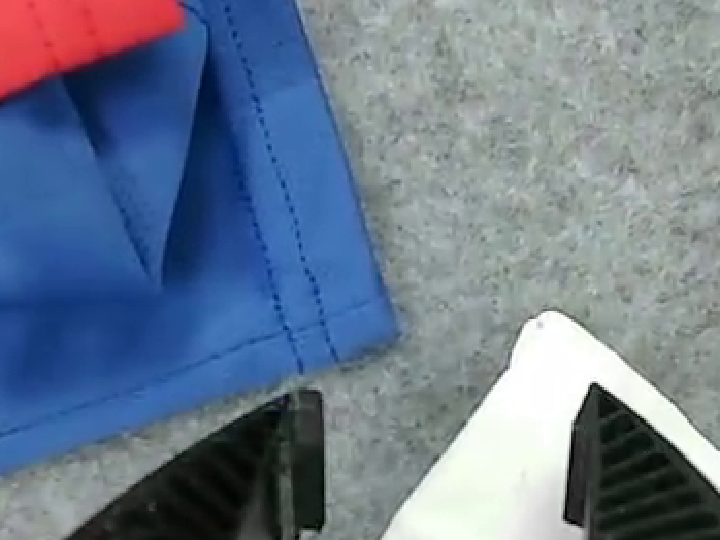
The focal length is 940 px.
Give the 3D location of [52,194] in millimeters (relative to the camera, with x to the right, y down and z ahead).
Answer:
(-42, -10, 129)

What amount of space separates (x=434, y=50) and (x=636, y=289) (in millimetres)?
56

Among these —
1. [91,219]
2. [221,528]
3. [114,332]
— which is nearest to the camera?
[221,528]

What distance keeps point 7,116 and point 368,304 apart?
6.4 cm

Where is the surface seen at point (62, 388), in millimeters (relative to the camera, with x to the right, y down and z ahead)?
(-49, 19, 155)

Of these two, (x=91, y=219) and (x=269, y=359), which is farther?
(x=269, y=359)

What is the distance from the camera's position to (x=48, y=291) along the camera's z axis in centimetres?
13.1

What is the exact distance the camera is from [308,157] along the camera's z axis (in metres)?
0.160

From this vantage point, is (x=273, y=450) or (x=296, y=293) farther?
(x=296, y=293)

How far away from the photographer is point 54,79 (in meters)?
0.131

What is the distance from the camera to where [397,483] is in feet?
0.539

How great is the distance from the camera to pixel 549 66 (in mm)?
171

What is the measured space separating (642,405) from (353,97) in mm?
74

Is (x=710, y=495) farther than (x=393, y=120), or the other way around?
(x=393, y=120)

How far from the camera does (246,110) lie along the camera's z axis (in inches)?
6.33

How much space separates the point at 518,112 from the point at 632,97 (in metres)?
0.021

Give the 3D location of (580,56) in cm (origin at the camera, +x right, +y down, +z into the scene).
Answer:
(4.0, -3.9, 17.1)

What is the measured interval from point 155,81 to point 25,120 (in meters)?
0.023

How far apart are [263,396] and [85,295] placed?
0.136ft

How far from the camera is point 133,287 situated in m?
0.135

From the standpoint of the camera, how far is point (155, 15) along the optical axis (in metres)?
0.125

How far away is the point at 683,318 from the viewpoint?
17.1 centimetres

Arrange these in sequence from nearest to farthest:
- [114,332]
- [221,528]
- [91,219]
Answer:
[221,528] → [91,219] → [114,332]
